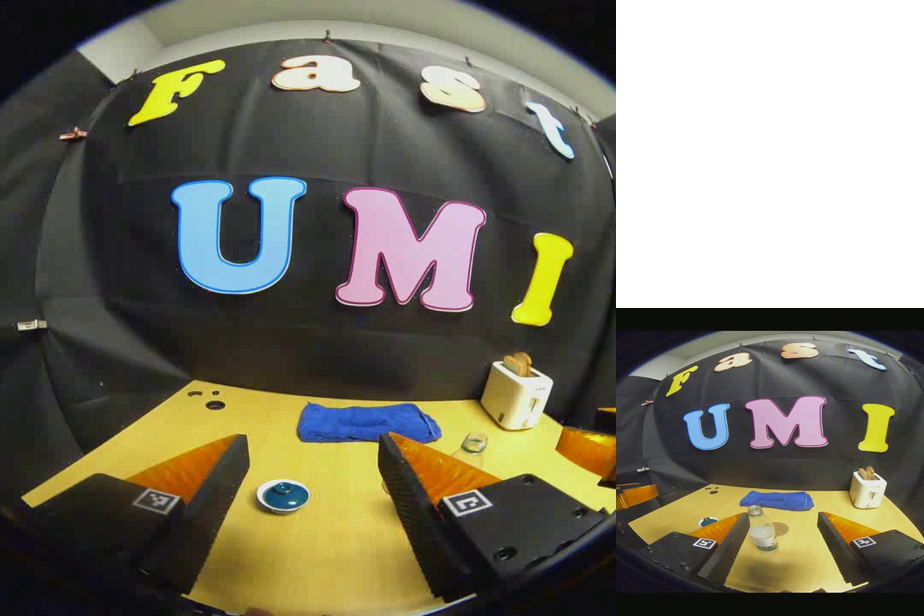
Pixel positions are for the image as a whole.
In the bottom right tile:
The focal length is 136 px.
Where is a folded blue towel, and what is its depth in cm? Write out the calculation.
Position in the image: (777, 500)
Edges: (740, 500), (813, 501)
Apparent size = √((813 - 740)² + (501 - 500)²) = 73 px
Actual size ≈ 34.8 cm
Depth = focal length · actual size / apparent size = 136 · 34.8 / 73 = 64.8 cm
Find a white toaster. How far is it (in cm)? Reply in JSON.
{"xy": [867, 490], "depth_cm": 45.9}
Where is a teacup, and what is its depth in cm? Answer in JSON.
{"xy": [708, 521], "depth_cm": 44.9}
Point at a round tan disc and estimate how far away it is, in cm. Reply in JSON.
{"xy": [780, 528], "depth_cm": 44.2}
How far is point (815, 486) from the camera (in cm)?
72.9
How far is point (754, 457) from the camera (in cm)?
69.1
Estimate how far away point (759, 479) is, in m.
0.75
